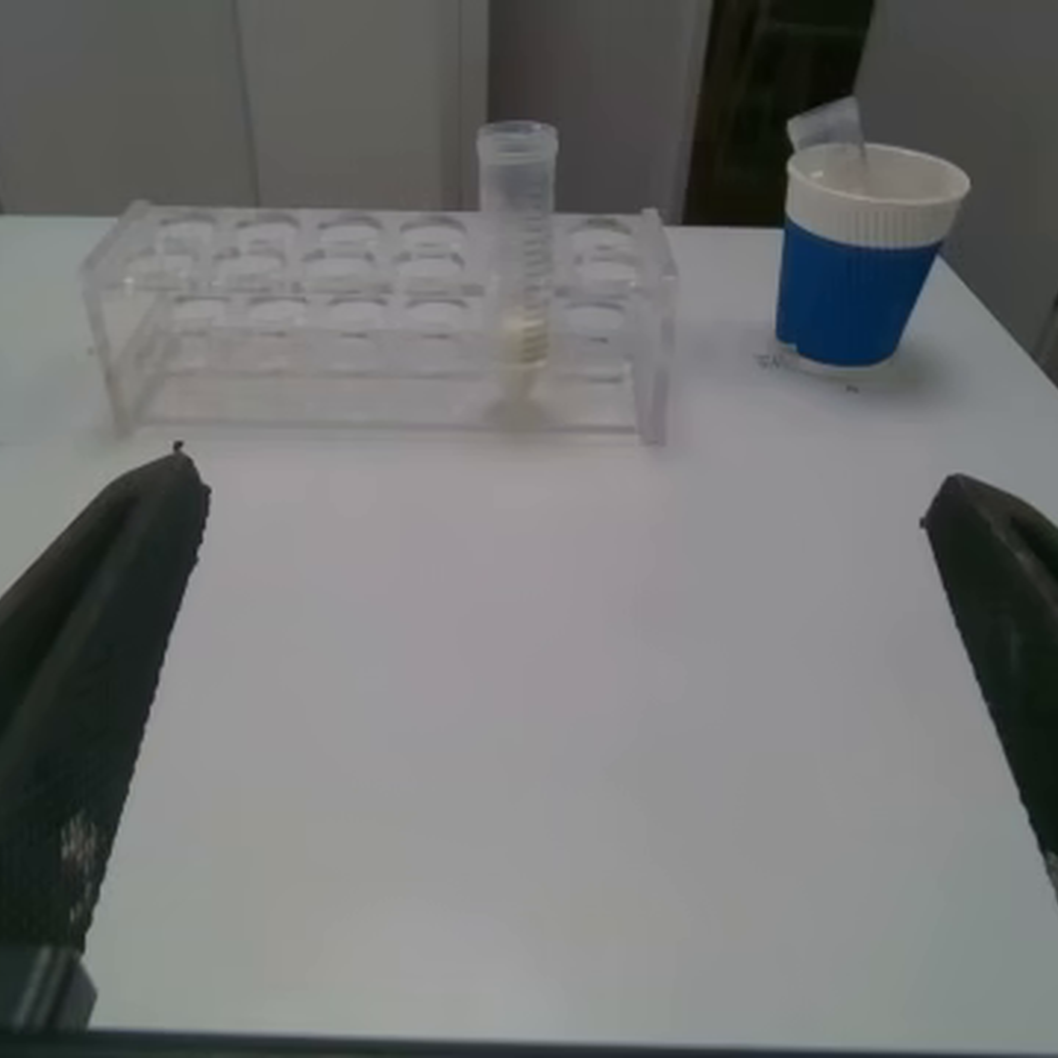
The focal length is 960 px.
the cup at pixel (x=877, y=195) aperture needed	64mm
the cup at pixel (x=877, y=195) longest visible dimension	101mm
